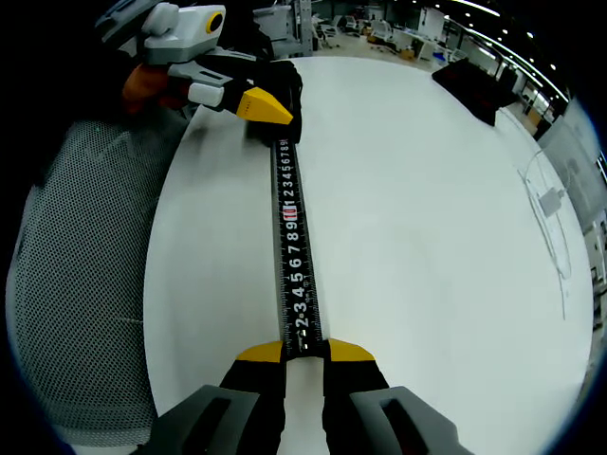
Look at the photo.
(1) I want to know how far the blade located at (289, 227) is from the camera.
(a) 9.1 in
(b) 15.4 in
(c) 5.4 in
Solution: (c) 5.4 in
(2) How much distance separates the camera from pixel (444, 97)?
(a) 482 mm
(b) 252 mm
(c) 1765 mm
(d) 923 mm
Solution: (b) 252 mm
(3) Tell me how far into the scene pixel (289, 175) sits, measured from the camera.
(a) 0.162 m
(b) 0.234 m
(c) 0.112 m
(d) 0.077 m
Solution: (a) 0.162 m
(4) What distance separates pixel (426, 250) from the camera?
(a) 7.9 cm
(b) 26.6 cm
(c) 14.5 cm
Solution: (c) 14.5 cm
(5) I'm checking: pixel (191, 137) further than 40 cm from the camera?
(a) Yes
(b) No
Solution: (b) No
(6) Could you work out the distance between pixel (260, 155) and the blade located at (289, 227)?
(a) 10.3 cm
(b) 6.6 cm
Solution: (a) 10.3 cm
